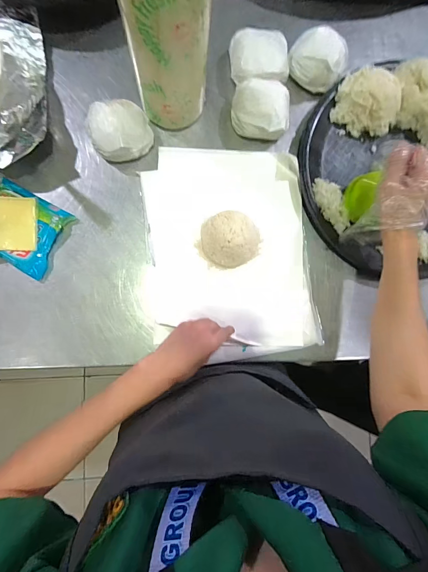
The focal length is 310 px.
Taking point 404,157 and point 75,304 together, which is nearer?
point 404,157

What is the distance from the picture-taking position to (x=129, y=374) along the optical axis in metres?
0.37

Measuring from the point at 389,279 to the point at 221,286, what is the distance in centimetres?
22.9

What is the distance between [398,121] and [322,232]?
217 millimetres

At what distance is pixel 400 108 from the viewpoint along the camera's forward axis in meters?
0.48

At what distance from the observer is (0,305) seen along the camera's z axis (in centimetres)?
47.1

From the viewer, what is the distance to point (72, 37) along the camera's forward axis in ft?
1.62

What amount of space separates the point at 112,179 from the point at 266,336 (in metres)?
0.34

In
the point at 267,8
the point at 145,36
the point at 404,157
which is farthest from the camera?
the point at 267,8

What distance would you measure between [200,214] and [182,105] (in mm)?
150

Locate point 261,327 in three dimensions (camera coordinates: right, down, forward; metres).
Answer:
(0.073, 0.064, 0.480)

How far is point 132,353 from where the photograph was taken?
0.47 metres

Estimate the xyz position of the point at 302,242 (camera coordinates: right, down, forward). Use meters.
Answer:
(0.141, -0.069, 0.493)

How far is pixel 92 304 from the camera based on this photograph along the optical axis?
480 millimetres

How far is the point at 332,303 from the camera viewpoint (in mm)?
504

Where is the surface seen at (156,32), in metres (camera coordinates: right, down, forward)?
(-0.058, -0.256, 0.314)

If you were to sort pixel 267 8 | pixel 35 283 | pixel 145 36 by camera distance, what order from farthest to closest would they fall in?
pixel 267 8
pixel 35 283
pixel 145 36

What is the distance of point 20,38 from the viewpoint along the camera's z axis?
467mm

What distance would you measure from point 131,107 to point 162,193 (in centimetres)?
12.3

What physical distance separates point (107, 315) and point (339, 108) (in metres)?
0.49

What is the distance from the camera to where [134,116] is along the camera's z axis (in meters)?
0.44

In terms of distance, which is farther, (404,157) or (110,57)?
(110,57)

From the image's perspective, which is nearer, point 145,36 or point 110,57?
point 145,36
